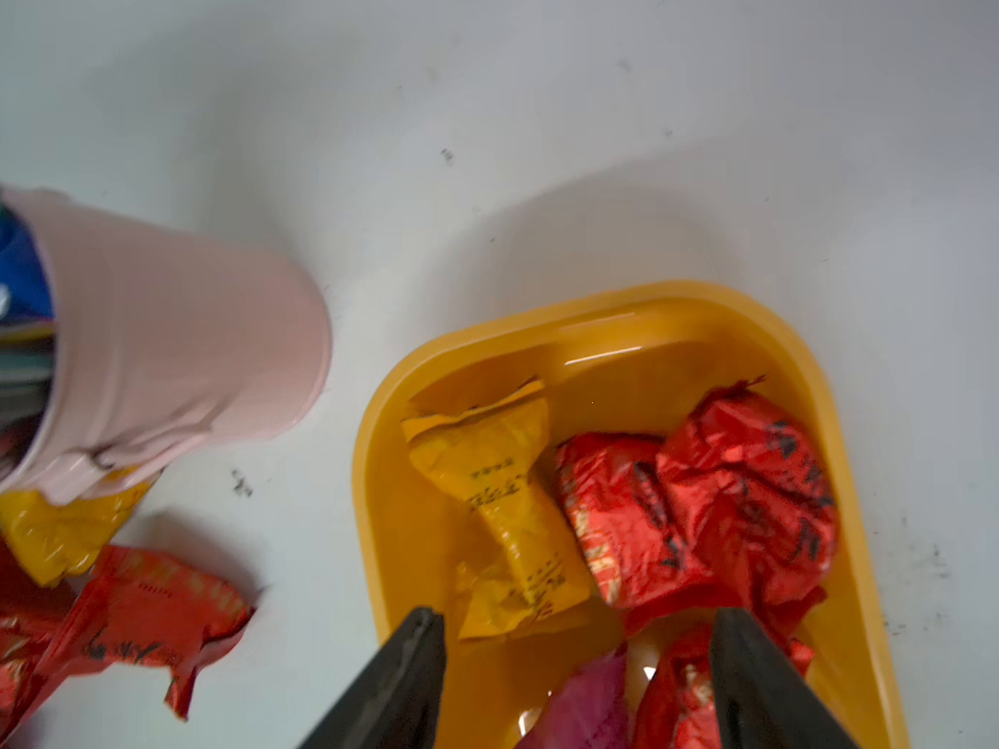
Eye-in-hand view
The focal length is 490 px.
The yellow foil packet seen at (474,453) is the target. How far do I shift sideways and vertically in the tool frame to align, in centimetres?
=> left 3.4, down 2.0
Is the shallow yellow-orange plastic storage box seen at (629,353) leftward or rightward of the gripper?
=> right
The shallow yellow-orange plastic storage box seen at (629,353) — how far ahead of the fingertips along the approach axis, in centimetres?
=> 13.4
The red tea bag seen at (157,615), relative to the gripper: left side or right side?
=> left
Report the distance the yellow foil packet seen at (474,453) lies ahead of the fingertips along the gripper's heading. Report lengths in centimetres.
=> 8.2
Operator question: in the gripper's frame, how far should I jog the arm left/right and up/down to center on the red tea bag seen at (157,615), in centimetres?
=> left 19.2, down 11.3
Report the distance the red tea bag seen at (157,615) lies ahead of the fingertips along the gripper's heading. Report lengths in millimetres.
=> 89
